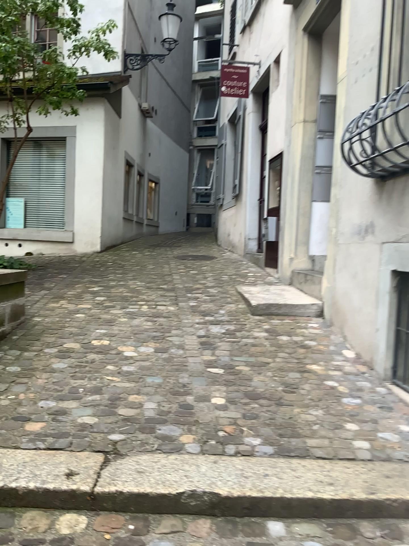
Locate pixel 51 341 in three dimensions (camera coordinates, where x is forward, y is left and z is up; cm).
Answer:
(326, 109, -53)

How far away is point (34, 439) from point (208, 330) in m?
1.82

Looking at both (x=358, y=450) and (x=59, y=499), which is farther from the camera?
(x=358, y=450)

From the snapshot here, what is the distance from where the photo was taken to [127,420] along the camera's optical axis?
2.34 meters

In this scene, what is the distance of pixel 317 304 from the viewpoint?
4.18 m

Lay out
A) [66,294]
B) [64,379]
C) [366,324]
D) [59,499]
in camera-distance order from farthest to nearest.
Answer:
[66,294]
[366,324]
[64,379]
[59,499]

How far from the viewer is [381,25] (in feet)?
10.5

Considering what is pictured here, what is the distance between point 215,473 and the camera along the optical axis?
1.95 metres

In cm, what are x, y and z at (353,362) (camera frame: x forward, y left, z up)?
(327, -108, -69)

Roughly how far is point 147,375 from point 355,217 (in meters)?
1.93

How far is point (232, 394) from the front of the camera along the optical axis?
106 inches

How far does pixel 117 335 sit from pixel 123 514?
5.88 feet

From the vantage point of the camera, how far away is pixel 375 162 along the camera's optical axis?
113 inches

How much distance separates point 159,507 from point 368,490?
87 cm

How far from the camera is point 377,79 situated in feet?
10.5

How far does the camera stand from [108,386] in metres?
2.68

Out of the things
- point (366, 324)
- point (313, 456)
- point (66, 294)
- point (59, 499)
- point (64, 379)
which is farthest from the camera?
point (66, 294)

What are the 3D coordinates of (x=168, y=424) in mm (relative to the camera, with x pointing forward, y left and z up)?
(2316, 180, -801)

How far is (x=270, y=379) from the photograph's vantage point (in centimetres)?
291

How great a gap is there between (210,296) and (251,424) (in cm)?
243

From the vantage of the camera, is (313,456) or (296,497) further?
(313,456)

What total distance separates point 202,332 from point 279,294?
1177 mm
